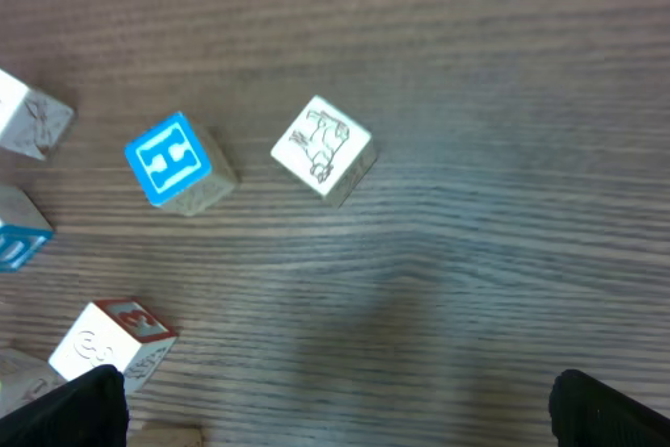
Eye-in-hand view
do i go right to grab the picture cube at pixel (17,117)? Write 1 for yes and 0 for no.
0
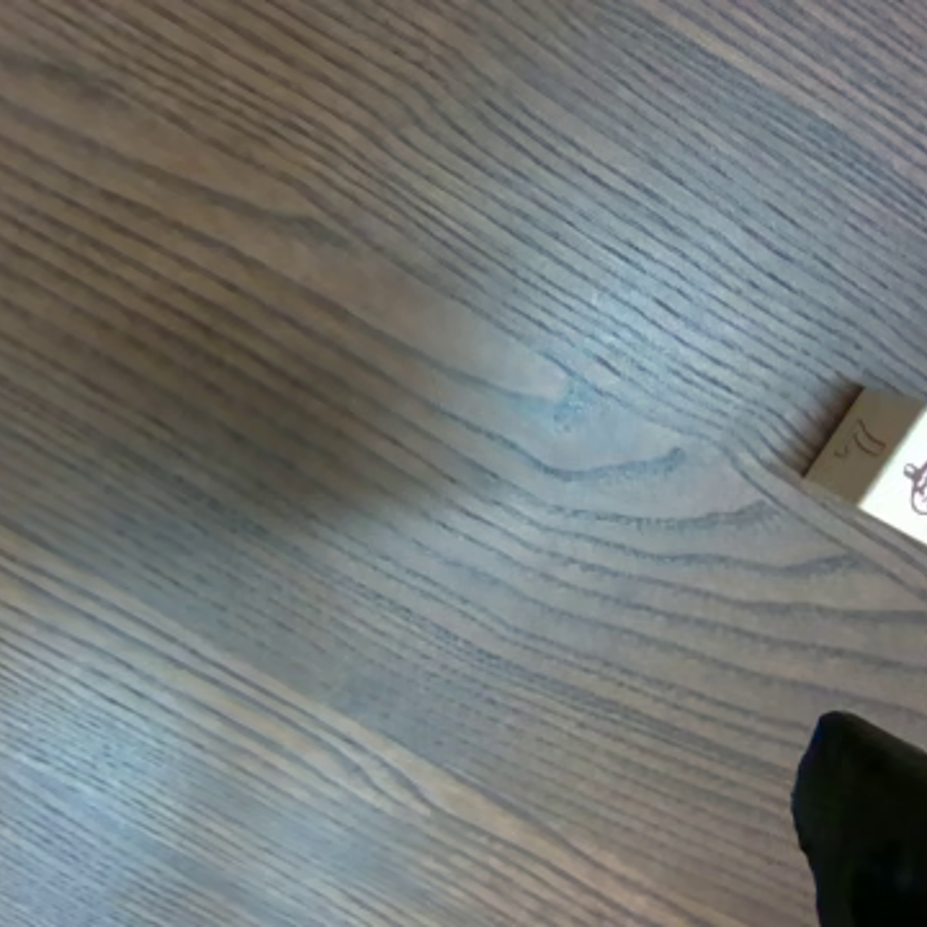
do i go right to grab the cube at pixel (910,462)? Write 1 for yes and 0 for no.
1
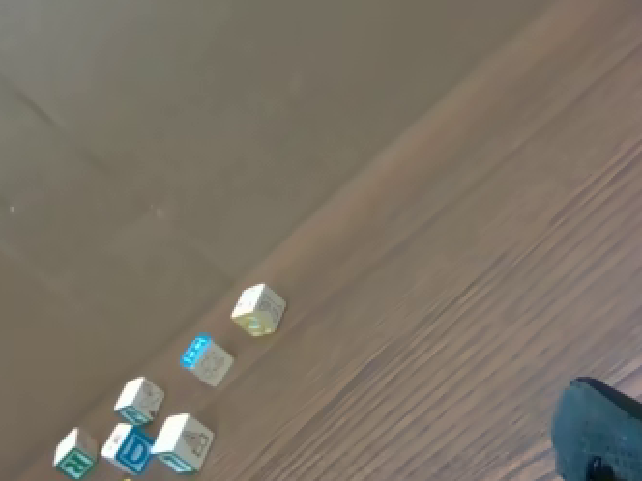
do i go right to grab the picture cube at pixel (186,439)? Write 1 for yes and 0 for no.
0
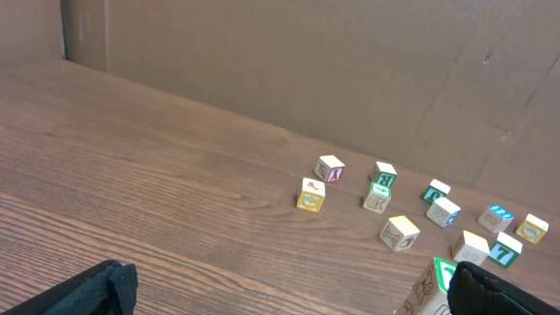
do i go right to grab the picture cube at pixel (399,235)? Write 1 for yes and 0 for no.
1
